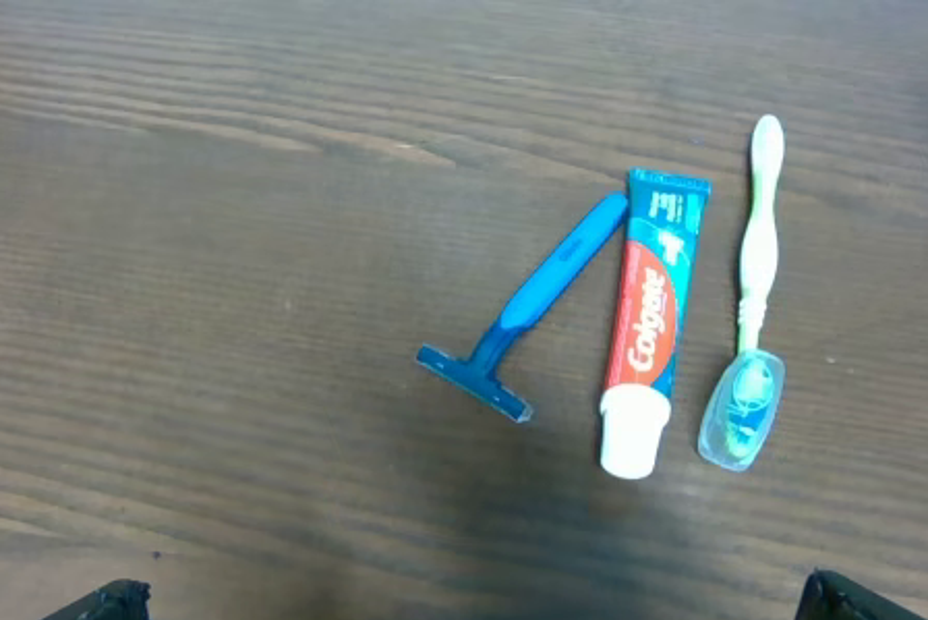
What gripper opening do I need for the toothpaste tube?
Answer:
2.1 cm.
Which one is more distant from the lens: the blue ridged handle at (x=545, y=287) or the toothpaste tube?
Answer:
The toothpaste tube.
